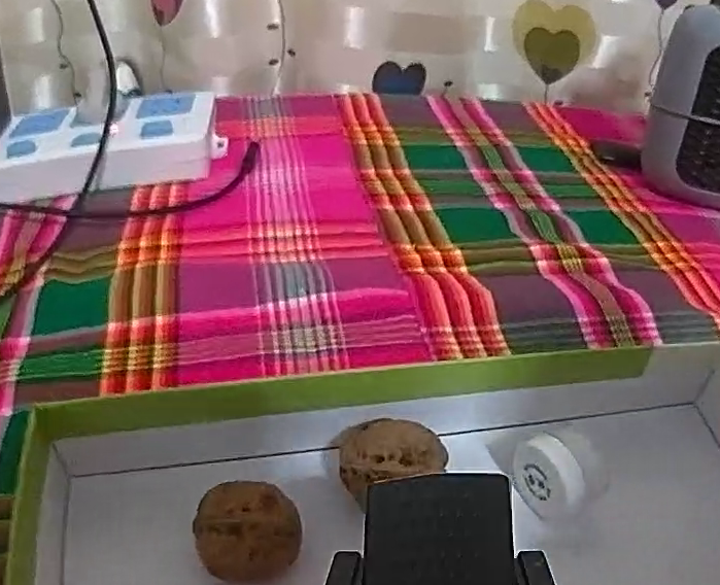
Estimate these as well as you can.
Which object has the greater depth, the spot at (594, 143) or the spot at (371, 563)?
the spot at (594, 143)
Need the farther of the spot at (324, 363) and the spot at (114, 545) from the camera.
the spot at (324, 363)
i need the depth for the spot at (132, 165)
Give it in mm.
about 329 mm
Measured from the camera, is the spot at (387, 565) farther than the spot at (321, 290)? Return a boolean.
false
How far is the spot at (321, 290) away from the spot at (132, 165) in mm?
about 144 mm
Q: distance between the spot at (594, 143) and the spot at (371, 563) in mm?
about 393 mm
